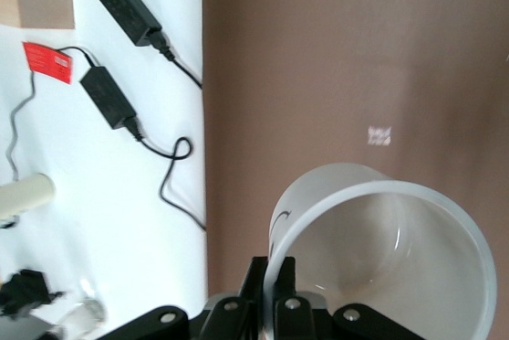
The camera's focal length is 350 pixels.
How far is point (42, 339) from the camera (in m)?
0.772
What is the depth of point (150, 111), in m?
0.608
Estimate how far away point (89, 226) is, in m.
0.760
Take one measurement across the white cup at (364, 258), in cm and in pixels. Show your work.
Actual size ≈ 9.5 cm
Endpoints: (270, 253), (493, 266)
Size in pixels = √((493 - 270)² + (266 - 253)²) = 223 px
